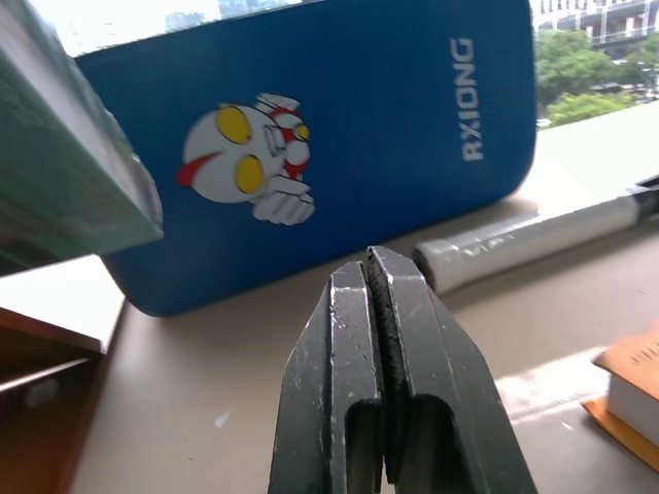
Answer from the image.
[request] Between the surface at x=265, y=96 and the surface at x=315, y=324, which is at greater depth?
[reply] the surface at x=265, y=96
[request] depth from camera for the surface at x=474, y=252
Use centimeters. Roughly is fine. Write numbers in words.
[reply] twenty-one centimetres
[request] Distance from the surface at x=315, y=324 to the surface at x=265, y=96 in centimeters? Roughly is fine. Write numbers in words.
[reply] nineteen centimetres
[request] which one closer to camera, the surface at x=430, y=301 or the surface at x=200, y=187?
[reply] the surface at x=430, y=301
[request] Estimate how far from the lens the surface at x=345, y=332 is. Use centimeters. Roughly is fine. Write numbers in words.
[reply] seven centimetres
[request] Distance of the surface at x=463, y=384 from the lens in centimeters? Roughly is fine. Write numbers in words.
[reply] six centimetres
